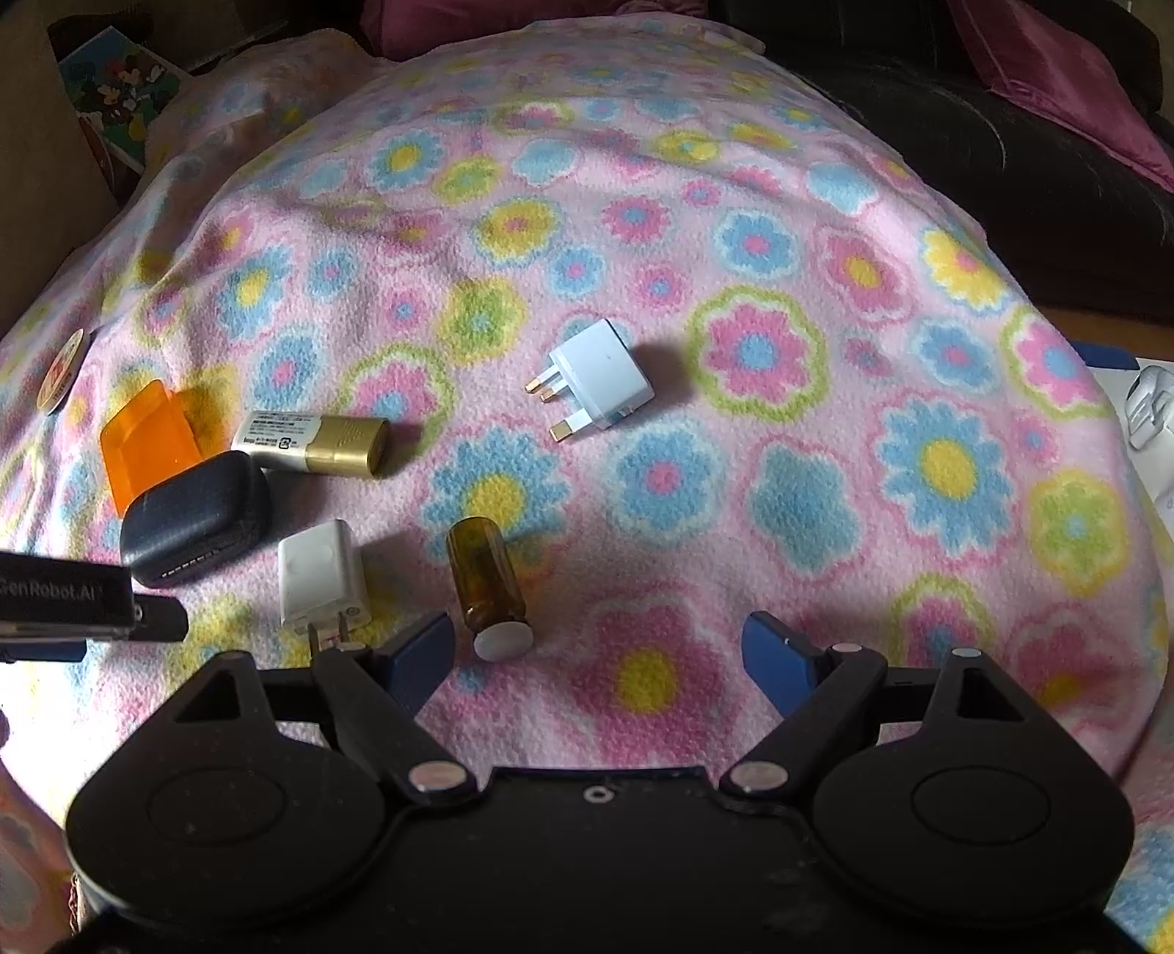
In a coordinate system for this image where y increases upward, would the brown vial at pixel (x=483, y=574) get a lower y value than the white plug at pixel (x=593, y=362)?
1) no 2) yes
2)
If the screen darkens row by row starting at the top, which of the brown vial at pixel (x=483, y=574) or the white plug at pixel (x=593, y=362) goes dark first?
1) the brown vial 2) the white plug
2)
